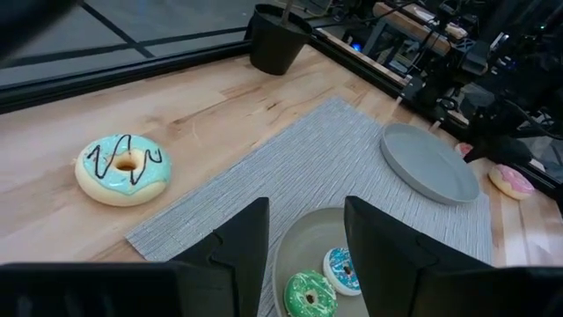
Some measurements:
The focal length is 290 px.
pointing at the green donut at (x=310, y=295): required horizontal and vertical move
I need it in centimeters.
The move is 1.3 centimetres right and 14.5 centimetres down.
does the gripper need to shift right to line up with the small pale donut at (x=121, y=167)
No.
I need the distance from the fingertips to the tiny blue donut at (x=339, y=271). I need it in centimeters.
That's about 19.8 centimetres.
Along the gripper's forward direction, how far do the fingertips have left to the small pale donut at (x=121, y=167), in centimeters?
Estimated 16.8 centimetres.
Still short of the green donut at (x=310, y=295) after the jaws advance 5.5 centimetres straight ahead?
Yes.
